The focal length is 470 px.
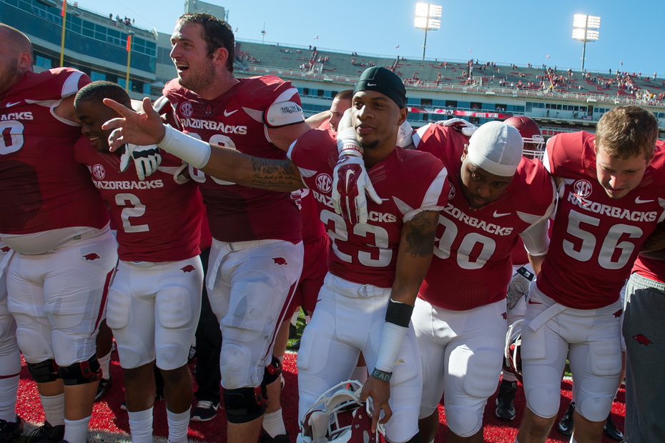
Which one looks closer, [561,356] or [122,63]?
[561,356]

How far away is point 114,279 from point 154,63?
130 ft

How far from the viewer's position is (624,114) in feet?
7.02

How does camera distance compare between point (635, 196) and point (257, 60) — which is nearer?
point (635, 196)

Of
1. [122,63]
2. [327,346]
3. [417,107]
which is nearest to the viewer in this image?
[327,346]

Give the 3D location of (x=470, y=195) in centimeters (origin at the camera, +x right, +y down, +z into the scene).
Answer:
(65, -12, 220)

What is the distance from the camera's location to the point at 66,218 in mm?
2781

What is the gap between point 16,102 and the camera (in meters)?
2.82

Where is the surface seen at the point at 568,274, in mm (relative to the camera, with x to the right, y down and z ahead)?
(1245, 281, 2459)

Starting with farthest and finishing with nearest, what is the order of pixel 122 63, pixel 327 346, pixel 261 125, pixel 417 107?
pixel 417 107 → pixel 122 63 → pixel 261 125 → pixel 327 346

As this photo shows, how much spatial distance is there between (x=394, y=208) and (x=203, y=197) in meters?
1.23

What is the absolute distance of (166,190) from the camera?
2.62 metres

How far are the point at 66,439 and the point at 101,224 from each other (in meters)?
1.25

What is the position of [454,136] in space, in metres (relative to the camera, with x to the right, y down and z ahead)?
(0.63, -0.44, 2.42)

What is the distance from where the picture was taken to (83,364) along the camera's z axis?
8.83 feet

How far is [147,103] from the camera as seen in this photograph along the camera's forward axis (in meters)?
2.04

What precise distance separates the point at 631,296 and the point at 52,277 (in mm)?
3228

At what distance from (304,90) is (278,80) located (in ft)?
137

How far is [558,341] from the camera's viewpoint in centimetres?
246

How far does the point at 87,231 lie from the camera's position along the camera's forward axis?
9.37ft

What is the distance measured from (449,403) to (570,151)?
139cm

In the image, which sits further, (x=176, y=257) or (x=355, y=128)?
(x=176, y=257)

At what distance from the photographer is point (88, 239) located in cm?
287
